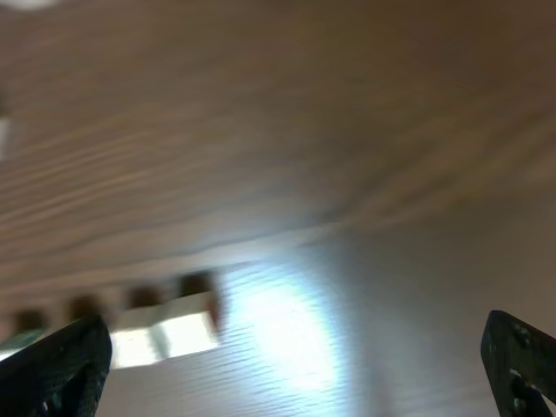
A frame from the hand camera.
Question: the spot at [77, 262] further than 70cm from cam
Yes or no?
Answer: no

